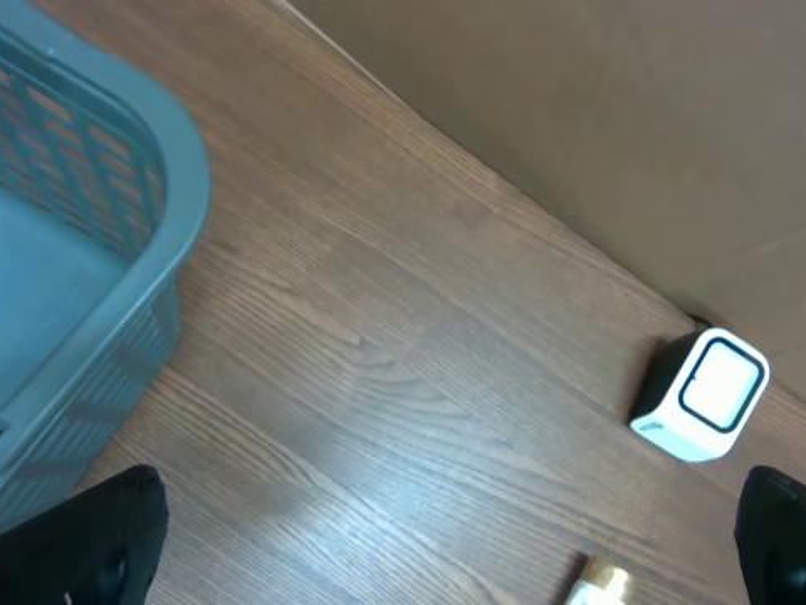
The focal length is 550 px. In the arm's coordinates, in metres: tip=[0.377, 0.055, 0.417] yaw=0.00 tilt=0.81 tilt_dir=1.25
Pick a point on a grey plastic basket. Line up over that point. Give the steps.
Grey plastic basket: pixel (46, 133)
Spot straight below the gripper: (288, 478)
Error right in the image: about -0.166 m
Error up in the image: about 0.191 m
Image right, in the arm's axes = (cos(yaw), sin(yaw)) = (cos(0.00), sin(0.00)) = (1.000, 0.000)
Image up, in the arm's axes = (-sin(yaw), cos(yaw)) = (0.000, 1.000)
Move = error right * image right + error up * image up = -0.166 * (1.000, 0.000) + 0.191 * (0.000, 1.000) = (-0.166, 0.191) m
Target = tip + move = (0.377, 0.055) + (-0.166, 0.191) = (0.211, 0.246) m
Length of the move = sqrt((-0.166)^2 + 0.191^2) = 0.253 m
Lined up to begin with (within 0.02 m)? 0.253 >= 0.02, so no
